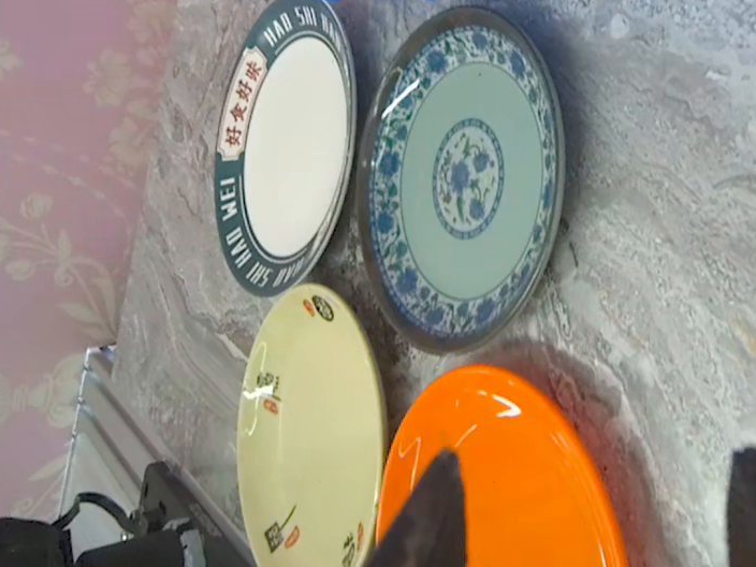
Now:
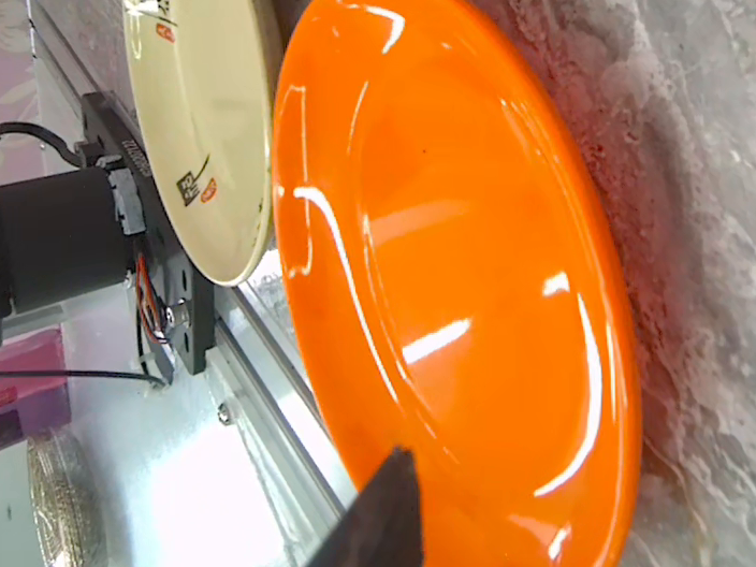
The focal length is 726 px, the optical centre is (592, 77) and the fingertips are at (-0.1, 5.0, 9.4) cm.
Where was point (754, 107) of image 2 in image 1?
[680, 439]
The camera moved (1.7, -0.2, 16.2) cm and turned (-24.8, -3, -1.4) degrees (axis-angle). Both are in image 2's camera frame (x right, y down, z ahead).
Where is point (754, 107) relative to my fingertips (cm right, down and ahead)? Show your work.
Match in image 1: (680, 439)
Lens distortion: small
With the camera's turn undone = (680, 439) rotated by (24.8, 3, 1.4) degrees = (704, 102)
Shift in x = 704 − 754 = -50 px
Pixels from centre = 704 − 592 = 112 px
Depth = (focal length × move right − pixels from centre × move ahead) ÷ shift = (726 × 1.7 − 112 × 16.2) ÷ (-50) = (1234.2 − 1814.4) ÷ (-50) = -580.2 ÷ (-50) = 11.6 cm
Right of the camera = (x − centre x) × depth ÷ focal length = (754 − 592) × 11.6 ÷ 726 = 2.6 cm
Down from the camera = (y − centre y) × depth ÷ focal length = (107 − 77) × 11.6 ÷ 726 = 0.5 cm
Offset = (right, down, depth) − fingertips = (2.6, 0.5, 11.6) − (-0.1, 5.0, 9.4) = (2.7, -4.5, 2.2) cm
Between the fingers? no
